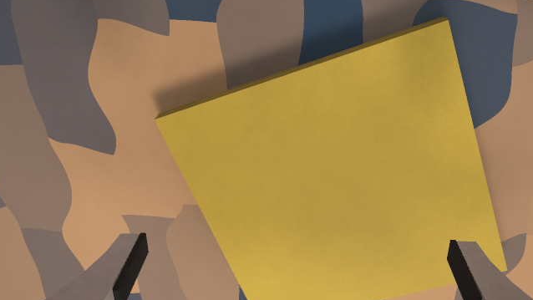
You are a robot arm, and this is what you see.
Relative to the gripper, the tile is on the right.
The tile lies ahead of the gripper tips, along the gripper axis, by 2.7 cm.
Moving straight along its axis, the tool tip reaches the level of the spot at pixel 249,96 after 2.8 cm.
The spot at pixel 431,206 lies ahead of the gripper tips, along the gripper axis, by 2.6 cm.
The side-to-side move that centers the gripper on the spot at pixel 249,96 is 1.4 cm to the left.
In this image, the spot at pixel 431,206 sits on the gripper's right.
